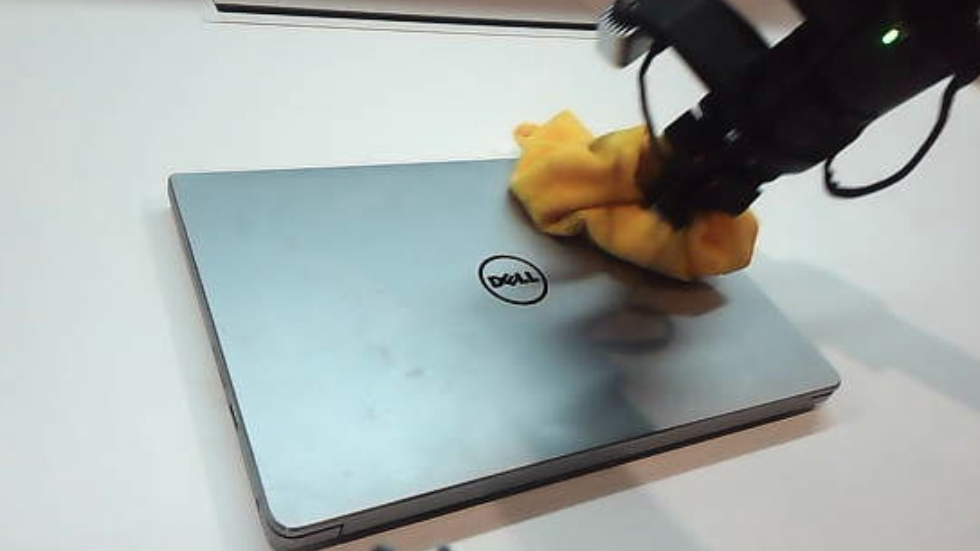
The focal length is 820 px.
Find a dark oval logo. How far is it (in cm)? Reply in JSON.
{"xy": [510, 278], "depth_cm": 45.4}
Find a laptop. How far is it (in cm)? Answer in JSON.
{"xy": [431, 357], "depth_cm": 39.3}
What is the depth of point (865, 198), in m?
0.688
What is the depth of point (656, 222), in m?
0.466
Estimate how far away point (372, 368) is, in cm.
37.8
